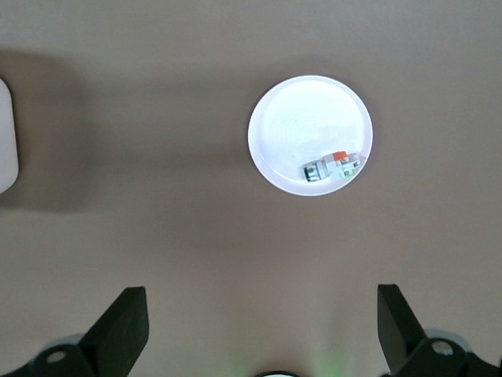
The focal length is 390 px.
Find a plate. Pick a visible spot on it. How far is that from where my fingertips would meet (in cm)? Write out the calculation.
Where the fingertips would meet: pixel (262, 292), depth ≈ 16.4 cm
Plate: pixel (296, 124), depth ≈ 59.0 cm
Ahead = object depth − fingertip depth = 59.0 − 16.4 = 42.6 cm
Right of the fingertips ≈ 2.3 cm
Down from the fingertips ≈ -9.9 cm
Straight-line distance = √(ahead² + right² + down²) = √(42.6² + 2.3² + (-9.9)²) = 43.8 cm
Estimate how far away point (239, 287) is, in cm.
67.7
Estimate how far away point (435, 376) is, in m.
0.093
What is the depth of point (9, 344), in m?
0.719
